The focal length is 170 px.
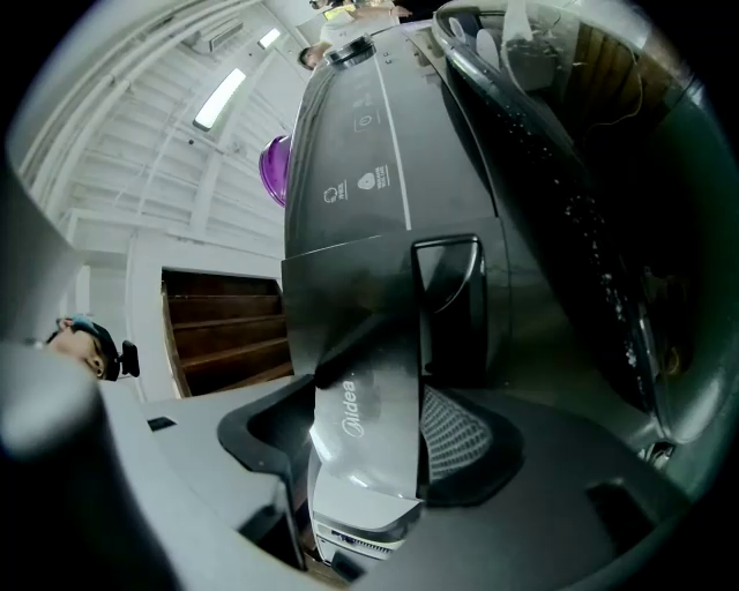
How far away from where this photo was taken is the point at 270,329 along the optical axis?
1.587 meters

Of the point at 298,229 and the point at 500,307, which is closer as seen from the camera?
the point at 500,307

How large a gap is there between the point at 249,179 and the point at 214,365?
2009mm

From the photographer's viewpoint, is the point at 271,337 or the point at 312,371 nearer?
the point at 312,371

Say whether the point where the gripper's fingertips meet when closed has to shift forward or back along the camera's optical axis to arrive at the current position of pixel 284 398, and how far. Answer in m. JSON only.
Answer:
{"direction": "back", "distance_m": 0.032}

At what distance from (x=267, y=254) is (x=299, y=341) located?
78.70 inches

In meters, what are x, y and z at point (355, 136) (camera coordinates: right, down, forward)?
(-0.012, -0.117, 0.103)

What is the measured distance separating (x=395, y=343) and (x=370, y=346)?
0.015m

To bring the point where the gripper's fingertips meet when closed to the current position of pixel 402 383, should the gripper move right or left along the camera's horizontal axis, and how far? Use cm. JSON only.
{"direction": "right", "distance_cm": 2.5}

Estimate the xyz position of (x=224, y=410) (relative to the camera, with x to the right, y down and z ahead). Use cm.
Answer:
(-6.2, 4.8, 5.2)

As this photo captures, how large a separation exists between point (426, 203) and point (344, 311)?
0.258ft

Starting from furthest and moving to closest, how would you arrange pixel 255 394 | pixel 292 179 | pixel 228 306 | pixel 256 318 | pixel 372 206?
pixel 256 318
pixel 228 306
pixel 292 179
pixel 372 206
pixel 255 394

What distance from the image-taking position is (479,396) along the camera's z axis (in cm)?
7.1

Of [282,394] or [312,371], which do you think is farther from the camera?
[312,371]

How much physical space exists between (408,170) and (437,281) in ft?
0.231

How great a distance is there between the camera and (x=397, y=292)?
3.73 inches

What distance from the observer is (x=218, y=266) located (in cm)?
121.5

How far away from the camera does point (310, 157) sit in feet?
0.377

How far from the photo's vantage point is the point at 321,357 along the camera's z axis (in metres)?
0.110

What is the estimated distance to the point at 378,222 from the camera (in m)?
0.098

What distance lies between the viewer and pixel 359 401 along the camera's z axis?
10.4cm

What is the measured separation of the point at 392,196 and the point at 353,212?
0.025 metres

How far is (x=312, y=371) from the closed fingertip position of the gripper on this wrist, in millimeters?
35

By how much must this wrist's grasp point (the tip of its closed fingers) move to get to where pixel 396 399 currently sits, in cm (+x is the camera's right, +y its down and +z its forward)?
(2.2, 1.1, -1.0)

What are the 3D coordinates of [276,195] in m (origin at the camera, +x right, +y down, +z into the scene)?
(-0.182, -0.190, 0.285)

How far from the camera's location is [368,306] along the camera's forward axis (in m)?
0.099

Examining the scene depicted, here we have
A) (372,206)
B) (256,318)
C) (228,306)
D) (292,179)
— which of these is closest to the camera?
(372,206)
